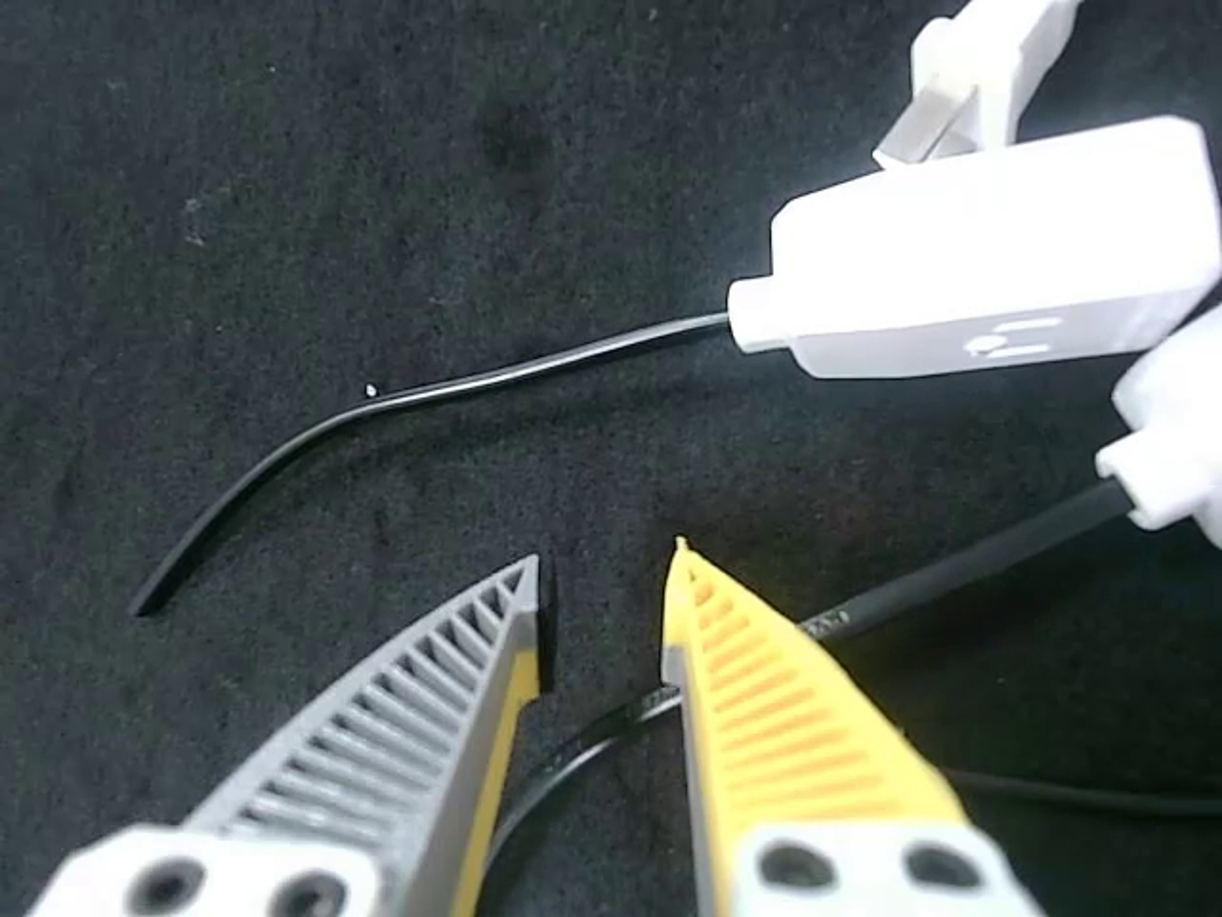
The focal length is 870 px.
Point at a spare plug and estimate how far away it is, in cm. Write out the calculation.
Location: (974, 77)
Endpoints: (913, 46), (1024, 106)
Span in the image = √((1024 − 913)² + (106 − 46)²) = 126 px
Actual span ≈ 1.8 cm
Distance = focal length × actual span ÷ span in the image = 870 × 1.8 ÷ 126 = 12.4 cm
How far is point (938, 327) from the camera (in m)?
0.11
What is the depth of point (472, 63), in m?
0.16
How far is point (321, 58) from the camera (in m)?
0.17
